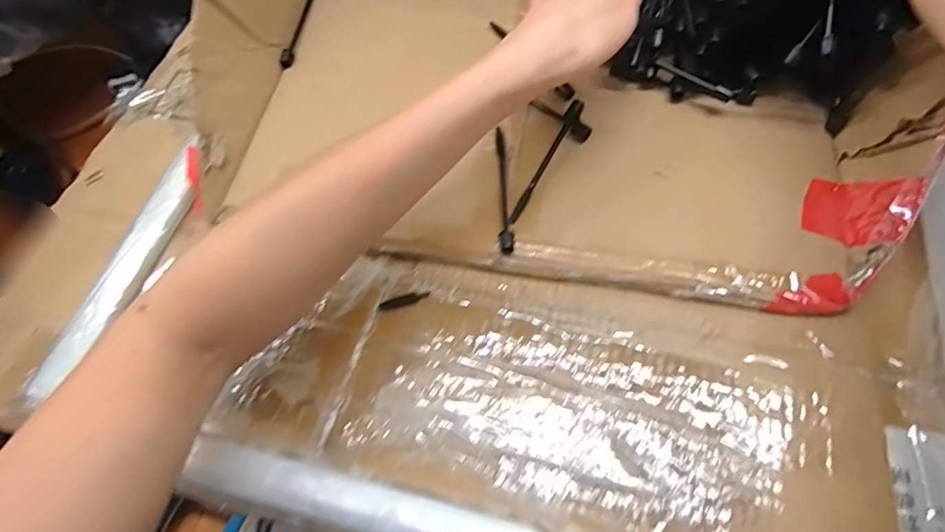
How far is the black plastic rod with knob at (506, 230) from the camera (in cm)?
34.2
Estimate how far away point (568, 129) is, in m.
0.34
